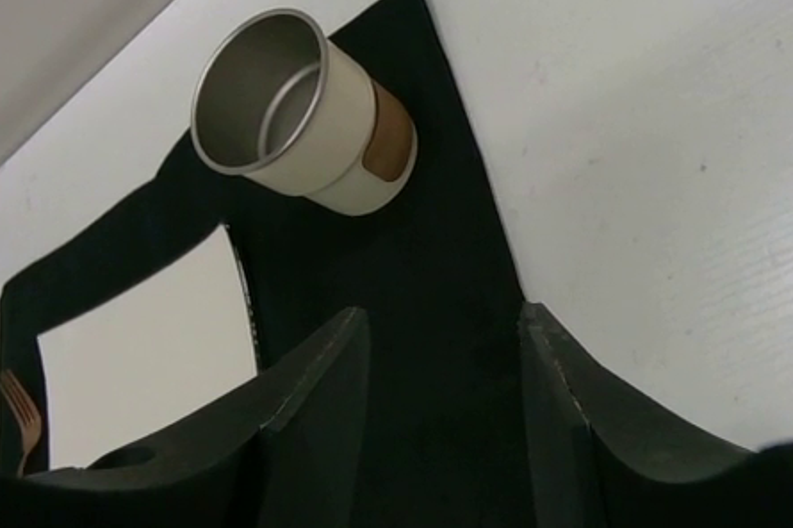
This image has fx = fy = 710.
What lateral correction lines the TCP up with the cup at pixel (269, 122) in centimeters? Reply in plain English. 9.3 cm to the left or so.
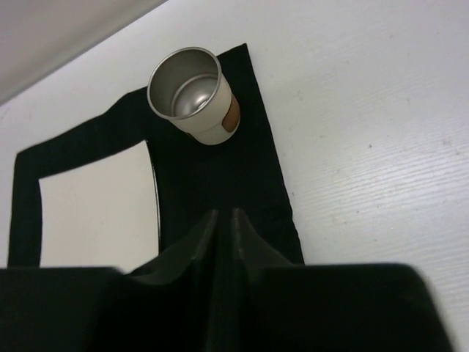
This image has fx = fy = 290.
What lateral correction lines the TCP up with the cup at pixel (189, 93) in centimeters? Reply in plain English. 4.6 cm to the left or so.
